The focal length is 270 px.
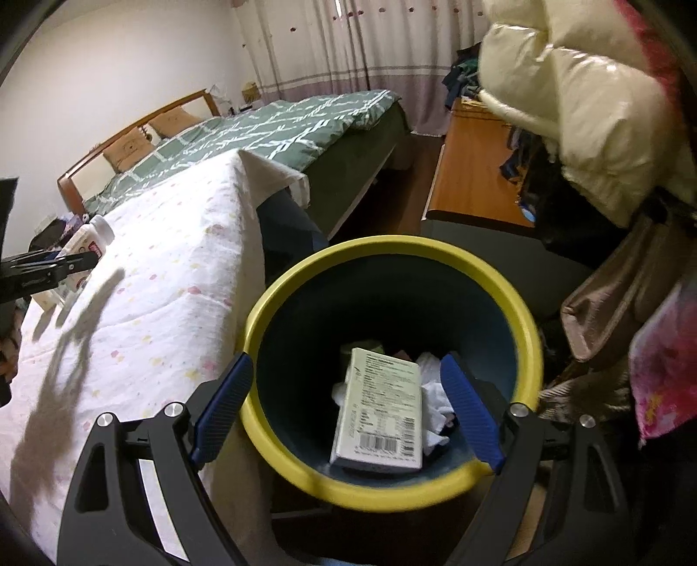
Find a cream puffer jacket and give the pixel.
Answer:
[566,109]

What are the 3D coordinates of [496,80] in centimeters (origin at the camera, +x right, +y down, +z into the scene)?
(17.7, -24.1, 20.7)

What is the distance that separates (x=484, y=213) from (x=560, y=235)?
0.227 meters

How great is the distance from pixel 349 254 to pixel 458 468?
212 mm

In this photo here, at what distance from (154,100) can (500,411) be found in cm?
322.8

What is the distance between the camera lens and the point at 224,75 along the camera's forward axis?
2.310 meters

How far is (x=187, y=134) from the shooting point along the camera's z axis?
6.032ft

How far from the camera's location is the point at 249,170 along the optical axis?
0.379 m

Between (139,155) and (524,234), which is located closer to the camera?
(524,234)

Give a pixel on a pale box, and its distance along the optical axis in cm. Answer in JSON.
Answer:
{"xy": [379, 414], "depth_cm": 22.0}

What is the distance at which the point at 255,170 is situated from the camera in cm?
39.1

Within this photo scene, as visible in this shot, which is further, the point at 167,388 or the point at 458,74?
the point at 458,74

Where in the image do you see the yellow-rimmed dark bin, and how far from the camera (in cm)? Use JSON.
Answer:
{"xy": [392, 257], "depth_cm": 26.7}

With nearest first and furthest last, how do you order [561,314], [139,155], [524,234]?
1. [561,314]
2. [524,234]
3. [139,155]

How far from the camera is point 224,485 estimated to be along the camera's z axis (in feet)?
0.351

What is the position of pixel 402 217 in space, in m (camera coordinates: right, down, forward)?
(0.344, -0.410, 1.571)

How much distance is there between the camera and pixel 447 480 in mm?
116

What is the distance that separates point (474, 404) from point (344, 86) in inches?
124.07

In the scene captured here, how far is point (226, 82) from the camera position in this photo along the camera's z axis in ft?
7.834

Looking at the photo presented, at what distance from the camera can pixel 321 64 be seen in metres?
2.202
